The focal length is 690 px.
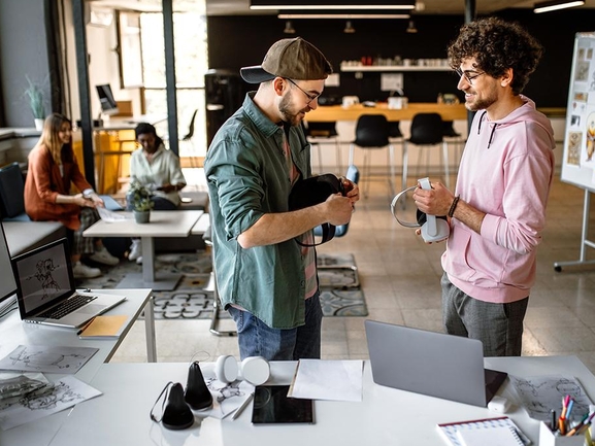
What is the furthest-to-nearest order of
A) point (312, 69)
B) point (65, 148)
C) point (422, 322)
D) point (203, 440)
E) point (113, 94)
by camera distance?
point (113, 94) → point (65, 148) → point (422, 322) → point (312, 69) → point (203, 440)

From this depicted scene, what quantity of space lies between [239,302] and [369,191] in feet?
24.5

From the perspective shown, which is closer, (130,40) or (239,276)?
(239,276)

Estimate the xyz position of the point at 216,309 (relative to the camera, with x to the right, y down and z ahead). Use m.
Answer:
(-0.58, 0.62, 4.88)

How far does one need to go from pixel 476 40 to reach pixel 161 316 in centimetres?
336

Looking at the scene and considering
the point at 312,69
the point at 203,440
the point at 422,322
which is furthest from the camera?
the point at 422,322

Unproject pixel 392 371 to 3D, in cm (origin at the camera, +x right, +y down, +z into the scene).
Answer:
(29, 45, 209)

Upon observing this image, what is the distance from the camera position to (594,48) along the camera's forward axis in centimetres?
551

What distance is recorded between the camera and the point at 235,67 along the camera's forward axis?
40.0 feet

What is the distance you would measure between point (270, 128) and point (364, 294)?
3.30 metres

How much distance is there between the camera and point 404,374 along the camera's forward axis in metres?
2.08

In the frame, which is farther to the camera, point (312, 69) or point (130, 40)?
point (130, 40)

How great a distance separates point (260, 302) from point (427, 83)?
34.1ft

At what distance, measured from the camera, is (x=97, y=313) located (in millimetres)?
2819

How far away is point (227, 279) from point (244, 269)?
80 millimetres

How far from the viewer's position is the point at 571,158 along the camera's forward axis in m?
5.90

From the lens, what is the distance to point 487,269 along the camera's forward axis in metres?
2.40

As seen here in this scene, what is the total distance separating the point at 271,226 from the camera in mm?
2145

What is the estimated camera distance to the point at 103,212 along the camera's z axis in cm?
555

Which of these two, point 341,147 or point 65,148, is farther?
point 341,147

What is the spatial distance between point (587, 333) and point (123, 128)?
19.7ft

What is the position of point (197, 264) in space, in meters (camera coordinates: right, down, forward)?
(-0.91, 0.38, 6.27)

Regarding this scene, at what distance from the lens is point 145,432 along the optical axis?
6.31 ft
